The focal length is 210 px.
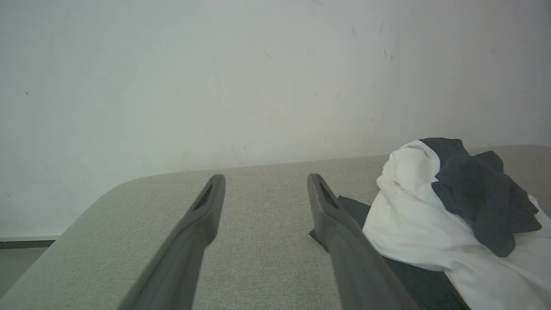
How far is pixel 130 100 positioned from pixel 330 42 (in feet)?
1.697

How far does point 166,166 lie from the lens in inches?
24.83

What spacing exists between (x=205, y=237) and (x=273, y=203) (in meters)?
0.266

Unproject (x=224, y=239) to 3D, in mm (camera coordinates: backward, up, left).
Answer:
(-281, -119, 65)

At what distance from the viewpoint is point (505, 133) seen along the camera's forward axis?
604 millimetres

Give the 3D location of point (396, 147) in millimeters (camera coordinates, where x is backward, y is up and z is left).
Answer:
(-616, 9, -359)

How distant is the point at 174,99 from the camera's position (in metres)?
0.539

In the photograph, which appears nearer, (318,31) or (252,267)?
(252,267)

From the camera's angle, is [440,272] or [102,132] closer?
[440,272]

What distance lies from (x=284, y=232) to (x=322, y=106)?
1.217 feet

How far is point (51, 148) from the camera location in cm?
59.1

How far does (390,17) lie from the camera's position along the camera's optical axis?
46.1 cm

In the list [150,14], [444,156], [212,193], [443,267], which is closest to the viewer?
[212,193]

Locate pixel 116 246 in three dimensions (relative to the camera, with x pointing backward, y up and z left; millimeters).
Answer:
(-292, -136, 222)

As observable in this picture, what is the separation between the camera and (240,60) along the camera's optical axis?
1.642ft

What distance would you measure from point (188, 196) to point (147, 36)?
37.7 cm

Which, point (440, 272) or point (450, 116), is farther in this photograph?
point (450, 116)

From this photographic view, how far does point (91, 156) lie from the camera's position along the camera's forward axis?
608 mm

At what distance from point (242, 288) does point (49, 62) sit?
679mm

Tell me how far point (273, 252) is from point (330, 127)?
40.8 centimetres

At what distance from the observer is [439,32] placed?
47.5cm

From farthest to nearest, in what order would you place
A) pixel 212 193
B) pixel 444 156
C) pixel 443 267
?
1. pixel 444 156
2. pixel 443 267
3. pixel 212 193

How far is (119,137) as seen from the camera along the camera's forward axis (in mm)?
583
